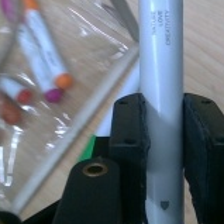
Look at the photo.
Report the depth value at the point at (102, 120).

approximately 28.2cm

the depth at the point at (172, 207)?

approximately 9.9cm

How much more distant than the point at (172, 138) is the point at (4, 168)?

approximately 19.5cm

